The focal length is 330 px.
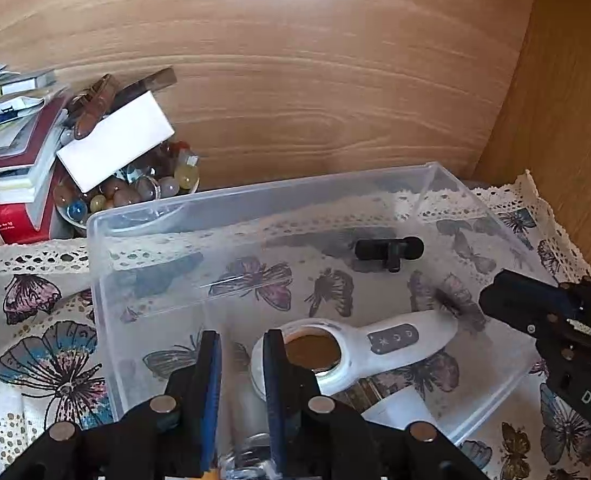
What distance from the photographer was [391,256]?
247 millimetres

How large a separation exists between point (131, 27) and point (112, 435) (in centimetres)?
25.3

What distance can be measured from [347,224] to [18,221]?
246 millimetres

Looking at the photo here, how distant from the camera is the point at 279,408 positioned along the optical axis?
77mm

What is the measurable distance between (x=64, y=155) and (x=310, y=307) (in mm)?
187

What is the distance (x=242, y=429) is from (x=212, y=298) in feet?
0.361

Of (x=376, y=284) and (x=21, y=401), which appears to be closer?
(x=21, y=401)

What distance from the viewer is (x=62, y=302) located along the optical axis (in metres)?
0.165

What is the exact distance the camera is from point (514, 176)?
381 mm

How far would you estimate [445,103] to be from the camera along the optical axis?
349 mm

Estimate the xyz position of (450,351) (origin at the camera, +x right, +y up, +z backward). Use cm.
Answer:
(11.4, -7.7, -21.1)

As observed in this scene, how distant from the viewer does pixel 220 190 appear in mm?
173

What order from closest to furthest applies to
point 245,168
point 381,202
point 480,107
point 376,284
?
point 376,284
point 381,202
point 245,168
point 480,107

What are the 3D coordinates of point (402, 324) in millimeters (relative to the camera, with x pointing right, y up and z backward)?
(68, -51, -195)

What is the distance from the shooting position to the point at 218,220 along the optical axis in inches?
8.29

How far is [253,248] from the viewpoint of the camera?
9.60 inches

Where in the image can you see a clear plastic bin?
(433, 176)

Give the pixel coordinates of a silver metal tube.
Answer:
(247,406)

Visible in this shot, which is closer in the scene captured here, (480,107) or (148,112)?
(148,112)
